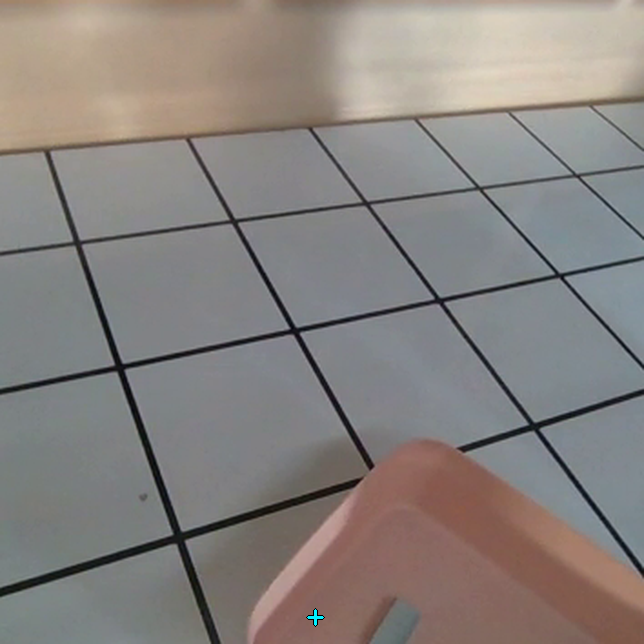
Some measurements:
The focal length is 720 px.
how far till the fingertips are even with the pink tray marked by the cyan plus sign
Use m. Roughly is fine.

0.14 meters

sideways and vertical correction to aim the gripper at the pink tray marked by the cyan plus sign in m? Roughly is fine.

0.00 meters right, 0.17 meters down

